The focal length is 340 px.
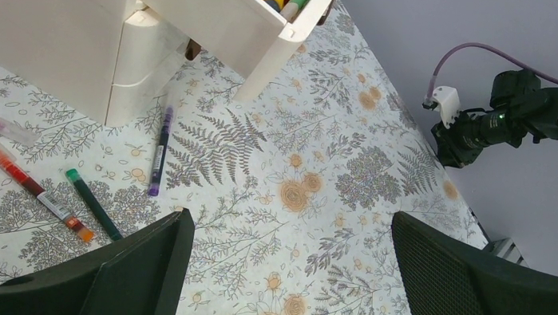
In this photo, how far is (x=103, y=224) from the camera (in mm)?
329

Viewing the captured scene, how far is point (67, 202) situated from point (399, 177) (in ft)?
1.592

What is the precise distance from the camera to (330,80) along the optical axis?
0.615m

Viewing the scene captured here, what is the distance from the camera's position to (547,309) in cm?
5.3

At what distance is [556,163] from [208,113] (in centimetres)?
61.8

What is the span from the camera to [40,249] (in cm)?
30.2

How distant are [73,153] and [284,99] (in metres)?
0.296

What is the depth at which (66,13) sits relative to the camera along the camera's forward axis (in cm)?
27.5

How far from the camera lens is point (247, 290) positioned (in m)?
0.371

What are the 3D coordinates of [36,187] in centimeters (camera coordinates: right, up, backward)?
(-21.8, -2.7, -31.6)

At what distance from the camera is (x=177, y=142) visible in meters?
0.413

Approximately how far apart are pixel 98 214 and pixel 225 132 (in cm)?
18.1

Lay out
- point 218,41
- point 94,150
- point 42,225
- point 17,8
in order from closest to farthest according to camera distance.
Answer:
point 218,41
point 17,8
point 42,225
point 94,150

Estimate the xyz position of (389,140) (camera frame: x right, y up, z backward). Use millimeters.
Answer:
(205, 31, -624)

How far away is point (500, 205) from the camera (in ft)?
2.240

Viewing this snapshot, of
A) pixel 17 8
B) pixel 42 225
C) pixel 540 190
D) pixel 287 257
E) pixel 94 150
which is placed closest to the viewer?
pixel 17 8

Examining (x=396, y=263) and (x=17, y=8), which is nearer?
(x=17, y=8)

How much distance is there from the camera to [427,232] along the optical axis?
0.355ft

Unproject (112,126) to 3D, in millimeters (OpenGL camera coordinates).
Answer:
(-180, 33, -380)

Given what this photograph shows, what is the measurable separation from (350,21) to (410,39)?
137 mm

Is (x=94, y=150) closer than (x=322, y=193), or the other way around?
(x=94, y=150)

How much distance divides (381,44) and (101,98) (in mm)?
636
